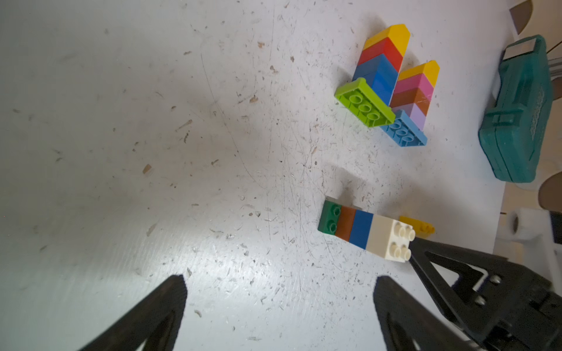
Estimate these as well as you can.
**Question:** Do we move right or left to line up with the white lego brick @ (x=391, y=234)?
[A] right
[B] left
**Answer:** A

**Question:** Would the gripper have to move left or right to meet the yellow brick @ (x=397, y=32)?
[A] right
[B] left
**Answer:** A

**Question:** How far laterally do the gripper fingers have to travel to be aligned with the blue brick @ (x=404, y=132)?
[A] 0.154 m to the right
[B] 0.154 m to the left
**Answer:** A

**Question:** i need the depth for the white lego brick @ (x=391, y=234)
[A] 0.084 m
[B] 0.160 m
[C] 0.044 m
**Answer:** B

